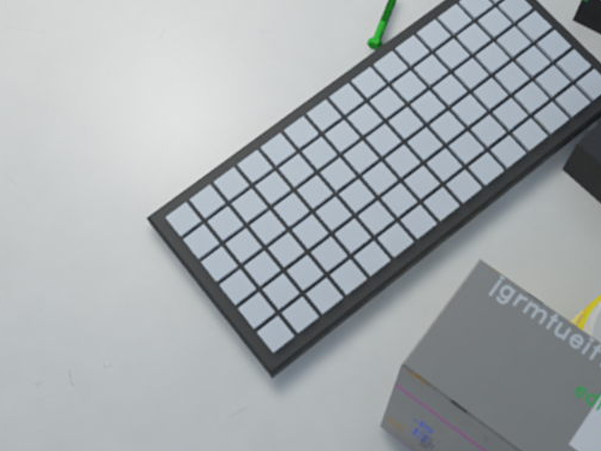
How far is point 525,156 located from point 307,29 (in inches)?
6.94

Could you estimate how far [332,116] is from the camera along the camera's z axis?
0.612m

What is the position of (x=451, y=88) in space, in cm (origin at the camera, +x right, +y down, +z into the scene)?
(9.9, -9.0, 61.6)

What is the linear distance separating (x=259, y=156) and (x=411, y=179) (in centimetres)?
9.9

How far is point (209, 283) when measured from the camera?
1.909ft

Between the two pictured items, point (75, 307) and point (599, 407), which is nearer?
point (599, 407)

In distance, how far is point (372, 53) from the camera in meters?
0.631

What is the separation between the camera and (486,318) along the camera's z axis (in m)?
0.376

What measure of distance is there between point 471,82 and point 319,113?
0.339 ft

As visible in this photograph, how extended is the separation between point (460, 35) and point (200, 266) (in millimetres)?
233

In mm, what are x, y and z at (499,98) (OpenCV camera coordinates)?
(131, -84, 612)

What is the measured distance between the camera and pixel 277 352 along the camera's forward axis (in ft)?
1.857

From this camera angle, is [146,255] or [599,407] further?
[146,255]

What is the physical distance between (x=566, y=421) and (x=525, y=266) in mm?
239

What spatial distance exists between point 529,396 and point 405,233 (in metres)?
0.229

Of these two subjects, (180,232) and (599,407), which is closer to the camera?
(599,407)

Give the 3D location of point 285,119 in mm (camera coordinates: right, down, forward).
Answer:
(-10, -69, 616)

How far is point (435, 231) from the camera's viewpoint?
58.7cm

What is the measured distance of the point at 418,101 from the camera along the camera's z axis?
61.4 centimetres

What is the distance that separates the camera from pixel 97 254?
0.606 meters

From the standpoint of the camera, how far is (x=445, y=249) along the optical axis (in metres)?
0.598
